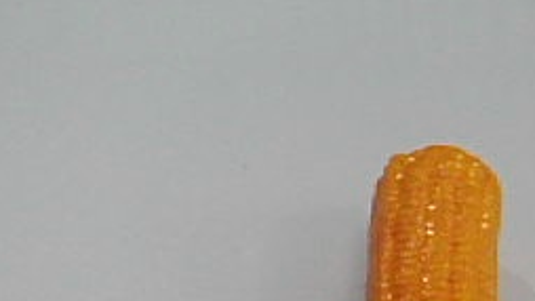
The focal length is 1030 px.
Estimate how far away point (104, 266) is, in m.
0.402
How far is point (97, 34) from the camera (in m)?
0.582
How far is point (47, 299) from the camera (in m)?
0.386
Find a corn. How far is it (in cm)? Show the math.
Position in the image: (437, 283)
Endpoints: (367, 292), (499, 295)
Size in pixels = sqrt((499 - 367)^2 + (295 - 292)^2) = 132 px
Physical size: about 4.2 cm
Distance = focal length * physical size / size in pixels = 1030 * 4.2 / 132 = 32.8 cm
